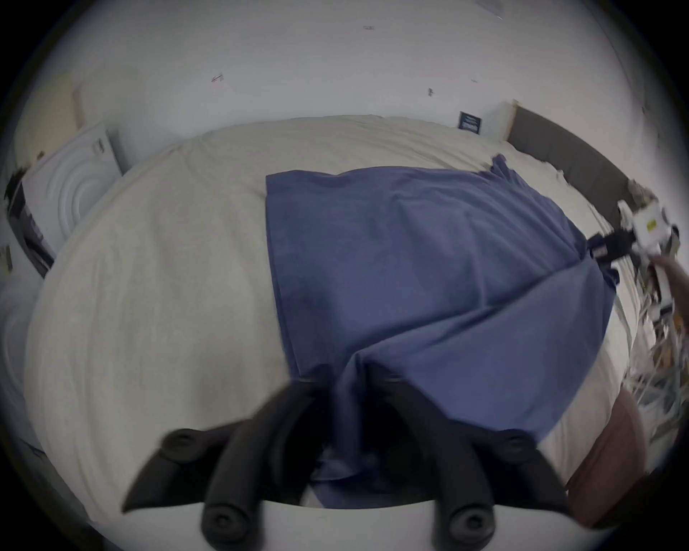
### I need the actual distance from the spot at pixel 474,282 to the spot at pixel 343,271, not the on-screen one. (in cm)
13.1 centimeters

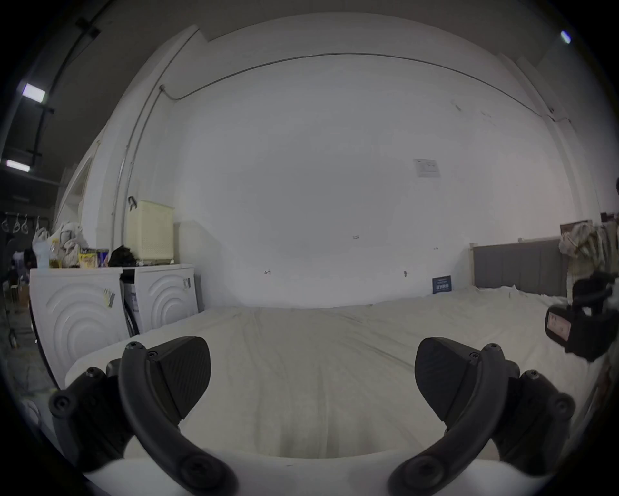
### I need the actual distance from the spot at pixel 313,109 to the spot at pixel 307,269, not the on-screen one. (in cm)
136.0 centimeters

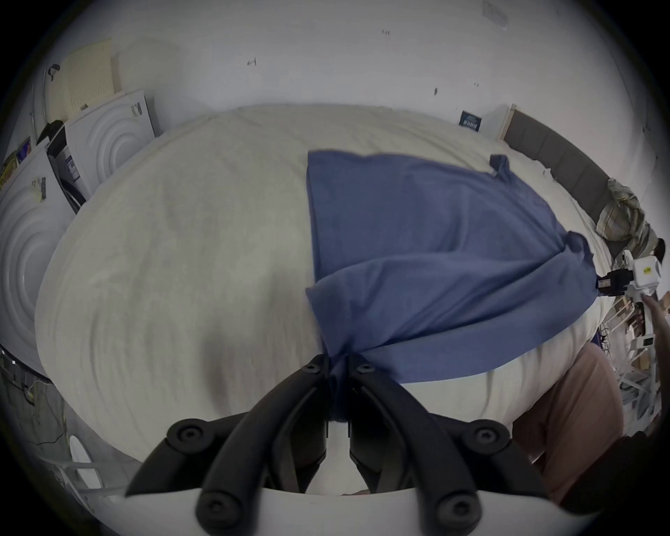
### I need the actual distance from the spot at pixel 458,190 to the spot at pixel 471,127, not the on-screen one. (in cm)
122.7 centimeters

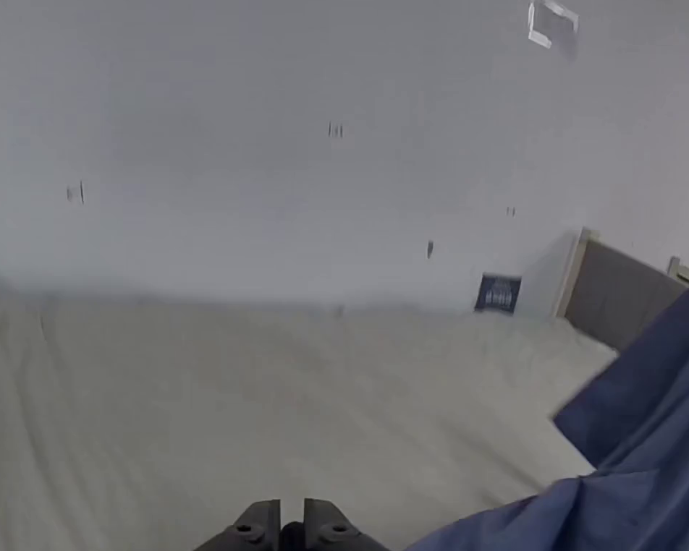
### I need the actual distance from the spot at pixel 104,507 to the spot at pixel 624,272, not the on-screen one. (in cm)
141.9 centimeters

